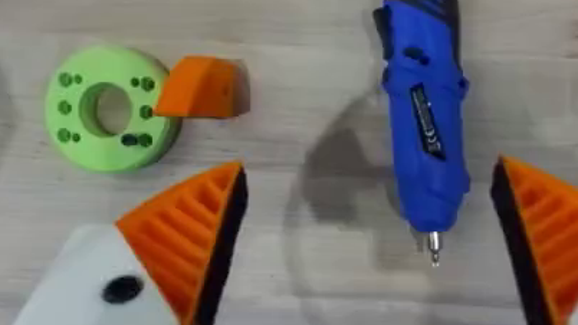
the surface at x=335, y=122 depth from viewpoint - 37.5 cm
depth to the surface at x=302, y=52 - 37.5 cm
depth reading for the surface at x=493, y=233 - 36.1 cm
camera range to the surface at x=132, y=144 - 38.0 cm
sensor-to-surface at x=509, y=35 distance - 34.9 cm
the surface at x=521, y=69 depth value - 34.9 cm
viewer distance to the surface at x=455, y=246 - 36.7 cm
